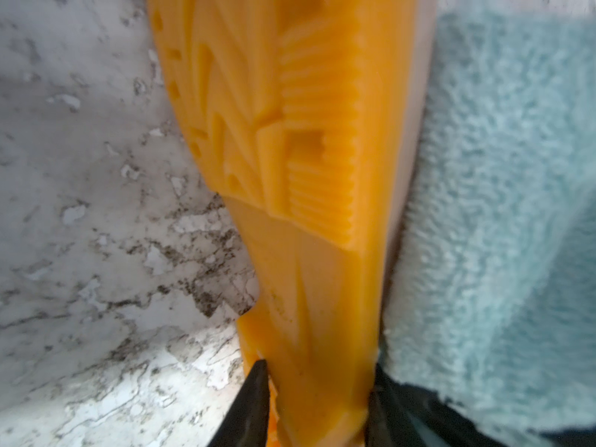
[INFO] range to the fuzzy aqua cloth at <523, 314> from gripper tips: 70 mm
